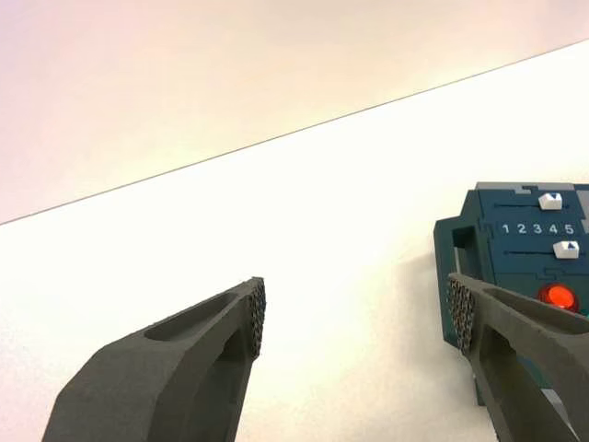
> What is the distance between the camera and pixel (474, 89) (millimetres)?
617 millimetres.
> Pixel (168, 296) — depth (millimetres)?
474 millimetres.
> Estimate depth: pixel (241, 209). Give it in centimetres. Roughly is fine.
53 centimetres.
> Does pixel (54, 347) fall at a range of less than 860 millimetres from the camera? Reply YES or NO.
YES.
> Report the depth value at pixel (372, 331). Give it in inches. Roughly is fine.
16 inches.
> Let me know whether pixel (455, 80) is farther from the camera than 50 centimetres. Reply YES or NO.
YES.
